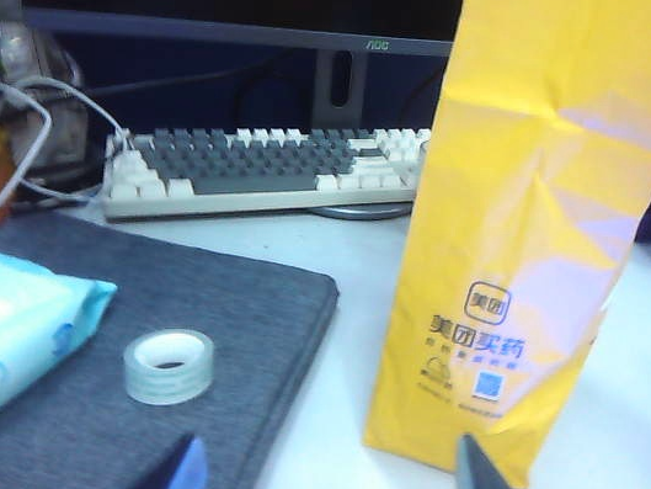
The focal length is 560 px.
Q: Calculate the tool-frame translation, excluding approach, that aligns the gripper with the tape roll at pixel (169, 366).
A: 11.2 centimeters to the left, then 14.7 centimeters down
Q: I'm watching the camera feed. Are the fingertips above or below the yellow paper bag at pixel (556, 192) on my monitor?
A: below
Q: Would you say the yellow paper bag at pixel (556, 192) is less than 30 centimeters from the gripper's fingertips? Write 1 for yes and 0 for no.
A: 1
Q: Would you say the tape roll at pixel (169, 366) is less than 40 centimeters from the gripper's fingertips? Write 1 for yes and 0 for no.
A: 1
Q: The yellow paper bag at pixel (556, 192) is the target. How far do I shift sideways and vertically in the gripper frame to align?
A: 8.2 centimeters to the right, then 2.6 centimeters down
